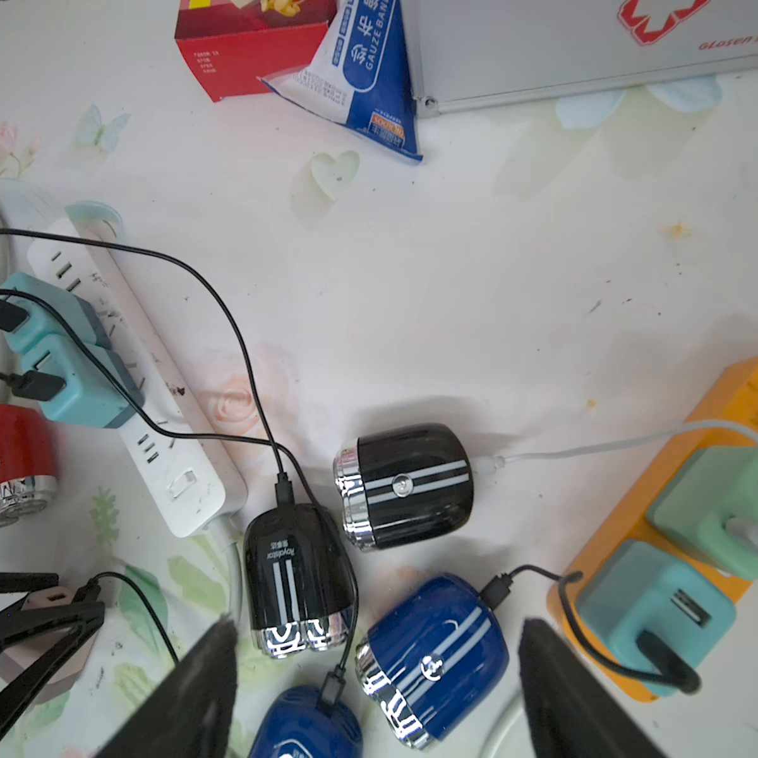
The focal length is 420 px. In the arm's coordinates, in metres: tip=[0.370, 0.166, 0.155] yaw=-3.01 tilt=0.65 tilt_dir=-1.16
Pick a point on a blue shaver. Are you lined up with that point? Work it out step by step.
Blue shaver: pixel (438, 649)
Where the gripper would land, going straight down: (431, 542)
Error right in the image ~ 0.004 m
Error up in the image ~ -0.044 m
Image right, in the arm's axes = (cos(yaw), sin(yaw)) = (cos(-3.01), sin(-3.01)) = (-0.991, -0.131)
Image up, in the arm's axes = (-sin(yaw), cos(yaw)) = (0.131, -0.991)
Move = error right * image right + error up * image up = 0.004 * (-0.991, -0.131) + (-0.044) * (0.131, -0.991) = (-0.010, 0.043) m
New position = tip + move = (0.370, 0.166) + (-0.010, 0.043) = (0.360, 0.209) m
Length of the move = sqrt((-0.010)**2 + 0.043**2) = 0.044 m
Lined up (within 0.02 m)? 0.044 >= 0.02, so no
